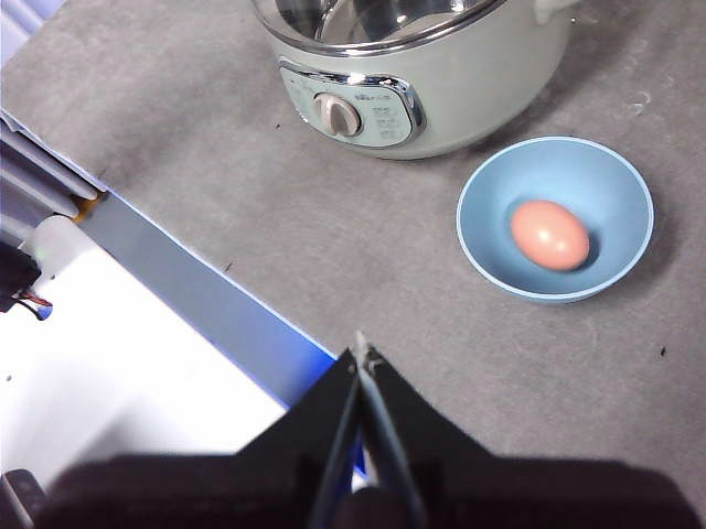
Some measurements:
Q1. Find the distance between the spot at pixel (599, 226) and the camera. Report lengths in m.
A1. 0.356m

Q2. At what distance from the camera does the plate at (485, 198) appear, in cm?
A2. 36.6cm

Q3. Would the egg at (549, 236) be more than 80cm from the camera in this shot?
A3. no

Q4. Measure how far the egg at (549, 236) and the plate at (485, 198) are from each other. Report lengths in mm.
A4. 53mm

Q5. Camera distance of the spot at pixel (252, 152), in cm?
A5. 50.1cm

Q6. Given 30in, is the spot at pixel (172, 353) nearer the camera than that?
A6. yes

